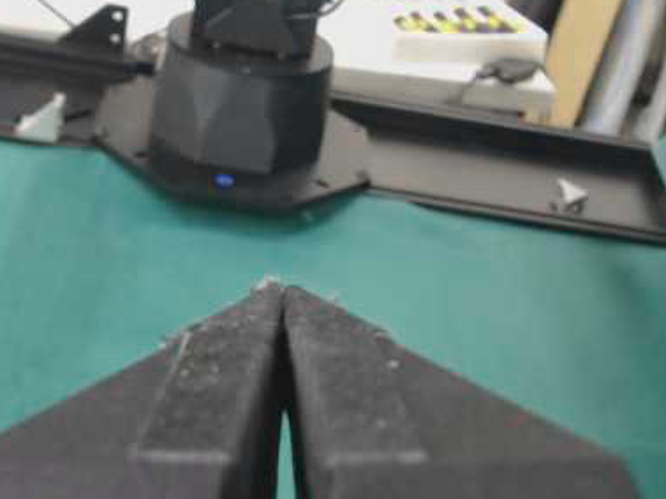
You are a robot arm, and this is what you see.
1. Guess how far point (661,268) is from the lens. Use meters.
Approx. 0.845 meters.
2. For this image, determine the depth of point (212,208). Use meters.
Approx. 0.781 meters.
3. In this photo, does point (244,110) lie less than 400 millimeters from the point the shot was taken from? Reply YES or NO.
NO.
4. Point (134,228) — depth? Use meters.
Approx. 0.738 meters.
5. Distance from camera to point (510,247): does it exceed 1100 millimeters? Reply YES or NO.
NO.
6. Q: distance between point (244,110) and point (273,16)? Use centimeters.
Approx. 6.6 centimeters.
